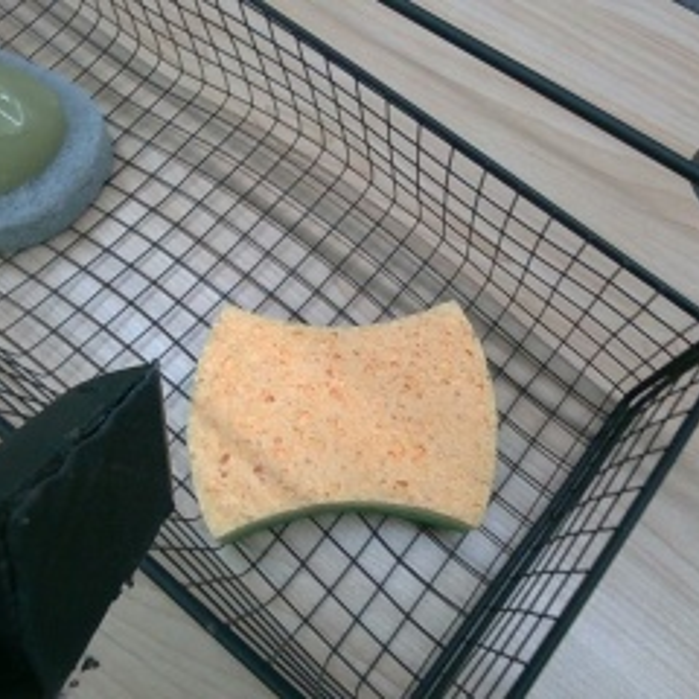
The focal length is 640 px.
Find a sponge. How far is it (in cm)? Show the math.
Position in the image: (348, 423)
Endpoints: (190, 424), (496, 420)
Size in the image = sqrt((496 - 190)**2 + (424 - 420)**2) = 306 px
Physical size ~ 9.9 cm
Depth = focal length * physical size / size in the image = 640 * 9.9 / 306 = 20.7 cm
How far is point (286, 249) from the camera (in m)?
0.260
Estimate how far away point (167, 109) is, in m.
0.284
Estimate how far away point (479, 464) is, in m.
0.202
